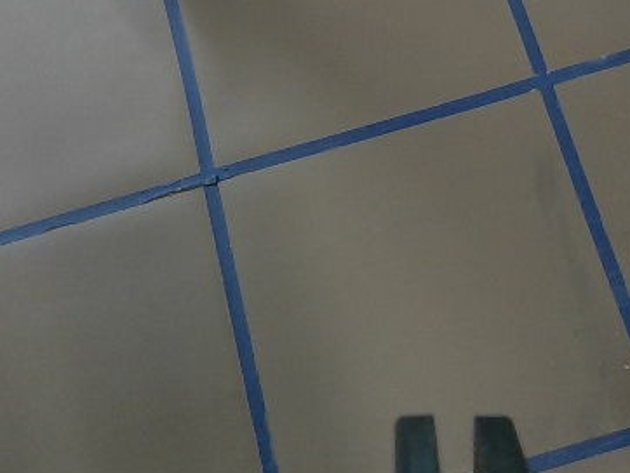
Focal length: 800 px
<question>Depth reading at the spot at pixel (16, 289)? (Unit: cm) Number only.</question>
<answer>57.7</answer>
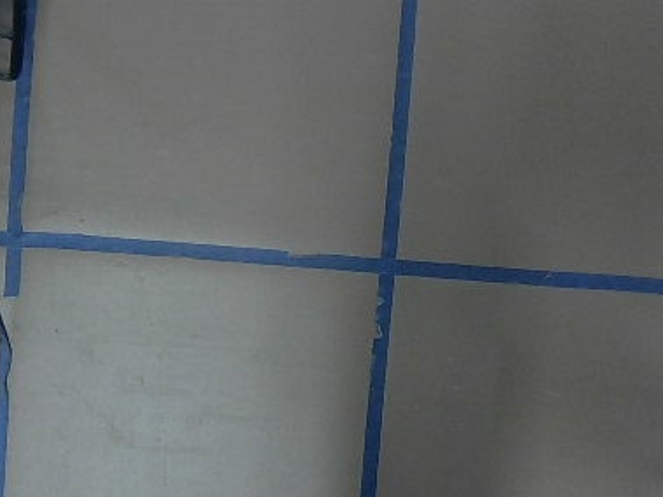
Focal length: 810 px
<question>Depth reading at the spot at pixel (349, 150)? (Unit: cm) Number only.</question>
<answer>52.2</answer>
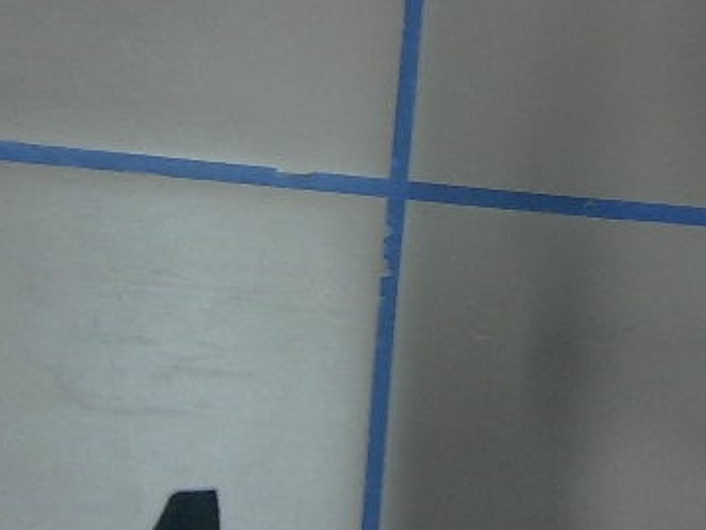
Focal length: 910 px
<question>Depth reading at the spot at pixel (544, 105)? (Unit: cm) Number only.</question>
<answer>48.5</answer>
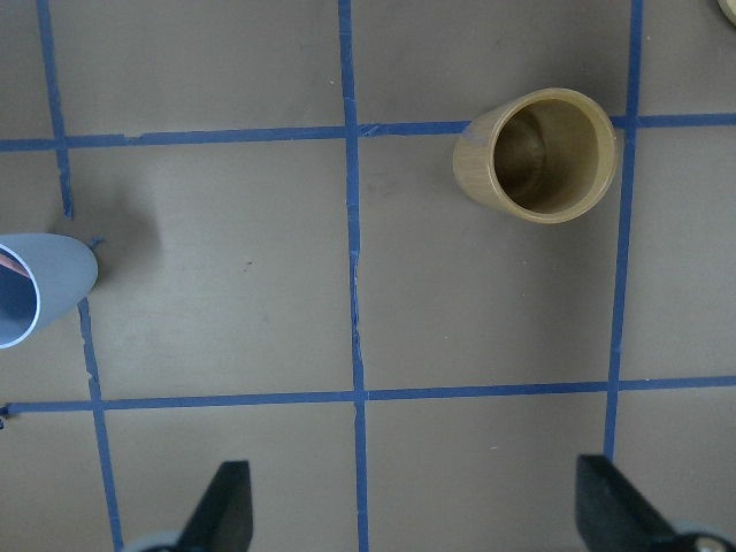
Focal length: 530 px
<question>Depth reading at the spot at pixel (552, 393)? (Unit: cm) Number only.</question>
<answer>50.3</answer>
